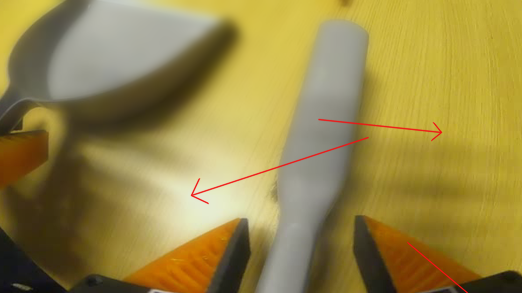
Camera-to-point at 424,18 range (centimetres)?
It's roughly 24 cm from the lens.
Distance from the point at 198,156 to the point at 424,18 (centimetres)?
Best guess: 26 cm.
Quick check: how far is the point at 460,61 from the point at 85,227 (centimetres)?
It's about 37 cm.
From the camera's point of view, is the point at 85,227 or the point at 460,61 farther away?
I think the point at 460,61.
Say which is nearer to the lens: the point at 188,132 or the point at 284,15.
The point at 188,132, it seems.
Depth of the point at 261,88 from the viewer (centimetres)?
I'd estimate 22 cm.
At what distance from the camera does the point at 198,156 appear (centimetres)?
Depth: 20 cm.
